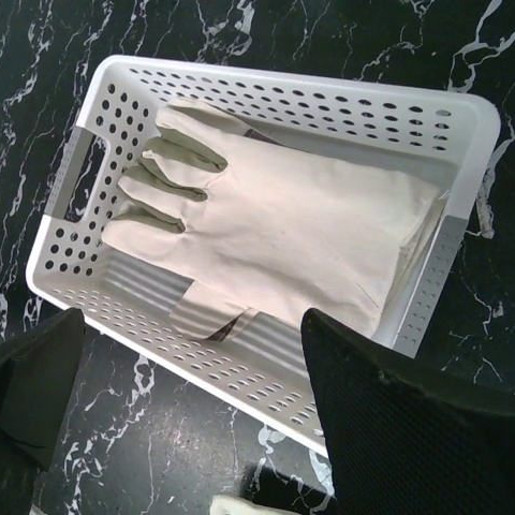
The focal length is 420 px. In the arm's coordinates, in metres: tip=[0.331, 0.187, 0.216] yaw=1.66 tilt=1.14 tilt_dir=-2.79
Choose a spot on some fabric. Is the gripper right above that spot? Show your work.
Fabric: at (279, 231)
Spot straight below the gripper: (321, 336)
Offset right in the image: about -0.023 m
Offset up in the image: about 0.079 m
Image right, in the arm's axes = (cos(yaw), sin(yaw)) = (cos(1.66), sin(1.66)) = (-0.089, 0.996)
Image up, in the arm's axes = (-sin(yaw), cos(yaw)) = (-0.996, -0.089)
Move = offset right * image right + offset up * image up = -0.023 * (-0.089, 0.996) + 0.079 * (-0.996, -0.089) = (-0.077, -0.030) m
Target = tip + move = (0.331, 0.187) + (-0.077, -0.030) = (0.254, 0.157) m
Distance to move = sqrt((-0.077)^2 + (-0.030)^2) = 0.083 m
Lined up (within 0.02 m)? 0.083 >= 0.02, so no
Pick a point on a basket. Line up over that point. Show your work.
Basket: at (437, 136)
Spot straight below the gripper: (321, 336)
Offset right in the image: about 0.089 m
Offset up in the image: about 0.122 m
Image right, in the arm's axes = (cos(yaw), sin(yaw)) = (cos(1.66), sin(1.66)) = (-0.089, 0.996)
Image up, in the arm's axes = (-sin(yaw), cos(yaw)) = (-0.996, -0.089)
Move = offset right * image right + offset up * image up = 0.089 * (-0.089, 0.996) + 0.122 * (-0.996, -0.089) = (-0.129, 0.078) m
Target = tip + move = (0.331, 0.187) + (-0.129, 0.078) = (0.202, 0.265) m
Distance to move = sqrt((-0.129)^2 + 0.078^2) = 0.151 m
Lined up to begin with (within 0.02 m)? 0.151 >= 0.02, so no
